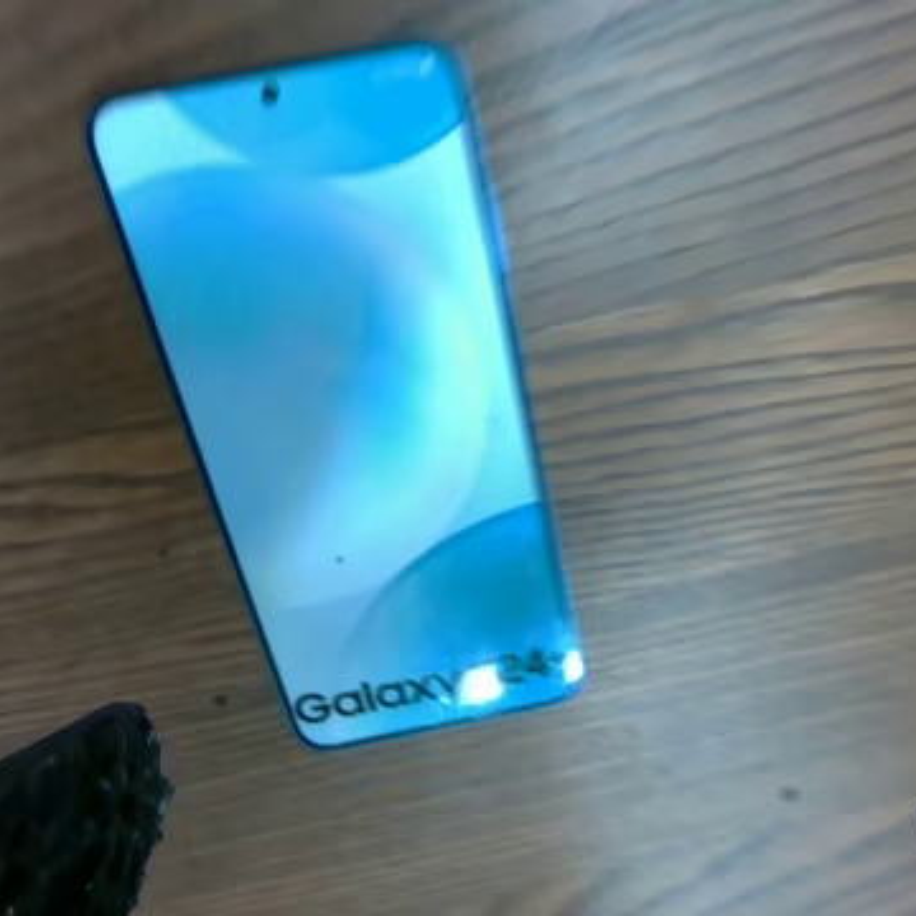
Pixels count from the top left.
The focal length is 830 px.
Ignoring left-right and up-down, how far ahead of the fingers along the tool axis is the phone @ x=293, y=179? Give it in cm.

10.1

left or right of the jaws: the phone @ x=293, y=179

left

